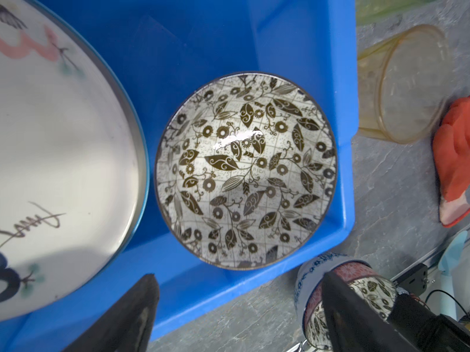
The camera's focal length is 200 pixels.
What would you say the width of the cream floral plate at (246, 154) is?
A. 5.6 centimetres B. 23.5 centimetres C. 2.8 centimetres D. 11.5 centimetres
D.
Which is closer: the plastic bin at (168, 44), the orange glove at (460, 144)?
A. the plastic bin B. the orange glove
A.
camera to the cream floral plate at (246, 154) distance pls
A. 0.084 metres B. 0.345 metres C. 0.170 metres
C.
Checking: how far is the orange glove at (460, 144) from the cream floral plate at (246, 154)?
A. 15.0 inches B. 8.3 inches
A.
